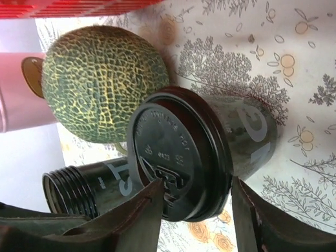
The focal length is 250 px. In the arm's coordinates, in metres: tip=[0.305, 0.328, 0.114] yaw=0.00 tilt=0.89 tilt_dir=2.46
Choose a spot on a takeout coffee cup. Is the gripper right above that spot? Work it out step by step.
Takeout coffee cup: at (251, 134)
Where the gripper would land: (197, 185)
Offset right in the image ~ 0.003 m
Offset up in the image ~ 0.022 m
Image right, in the arm's axes = (cos(yaw), sin(yaw)) = (cos(0.00), sin(0.00)) = (1.000, 0.000)
Image up, in the arm's axes = (-sin(yaw), cos(yaw)) = (0.000, 1.000)
Move = offset right * image right + offset up * image up = 0.003 * (1.000, 0.000) + 0.022 * (0.000, 1.000) = (0.003, 0.022) m
Goal = tip + move = (0.305, 0.328) + (0.003, 0.022) = (0.308, 0.350) m
Length of the move = sqrt(0.003**2 + 0.022**2) = 0.022 m
Lined up (within 0.02 m)? 0.022 >= 0.02, so no
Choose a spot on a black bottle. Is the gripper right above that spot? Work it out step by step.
Black bottle: at (83, 185)
Where the gripper would land: (197, 185)
Offset right in the image ~ -0.190 m
Offset up in the image ~ -0.071 m
Image right, in the arm's axes = (cos(yaw), sin(yaw)) = (cos(0.00), sin(0.00)) = (1.000, 0.000)
Image up, in the arm's axes = (-sin(yaw), cos(yaw)) = (0.000, 1.000)
Move = offset right * image right + offset up * image up = -0.190 * (1.000, 0.000) + (-0.071) * (0.000, 1.000) = (-0.190, -0.071) m
Goal = tip + move = (0.305, 0.328) + (-0.190, -0.071) = (0.115, 0.257) m
Length of the move = sqrt((-0.190)**2 + (-0.071)**2) = 0.203 m
Lined up (within 0.02 m)? 0.203 >= 0.02, so no
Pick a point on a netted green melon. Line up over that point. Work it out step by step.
Netted green melon: at (103, 82)
Where the gripper would land: (197, 185)
Offset right in the image ~ -0.107 m
Offset up in the image ~ 0.052 m
Image right, in the arm's axes = (cos(yaw), sin(yaw)) = (cos(0.00), sin(0.00)) = (1.000, 0.000)
Image up, in the arm's axes = (-sin(yaw), cos(yaw)) = (0.000, 1.000)
Move = offset right * image right + offset up * image up = -0.107 * (1.000, 0.000) + 0.052 * (0.000, 1.000) = (-0.107, 0.052) m
Goal = tip + move = (0.305, 0.328) + (-0.107, 0.052) = (0.198, 0.380) m
Length of the move = sqrt((-0.107)**2 + 0.052**2) = 0.119 m
Lined up already (within 0.02 m)? 0.119 >= 0.02, so no
